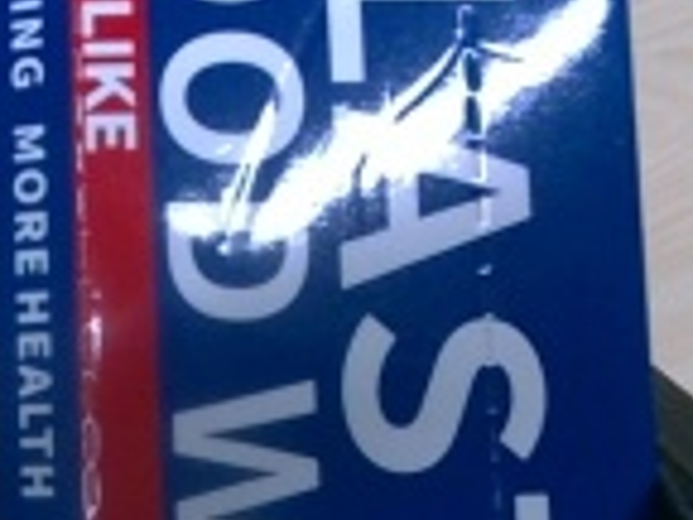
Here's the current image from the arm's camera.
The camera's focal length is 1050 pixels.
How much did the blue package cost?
Can't tell from the photo

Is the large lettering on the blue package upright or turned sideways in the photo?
Turned sideways

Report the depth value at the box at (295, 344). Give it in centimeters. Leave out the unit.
8.1

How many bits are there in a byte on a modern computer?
Eight bits

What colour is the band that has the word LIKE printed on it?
Red

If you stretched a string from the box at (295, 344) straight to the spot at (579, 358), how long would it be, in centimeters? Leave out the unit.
2.2

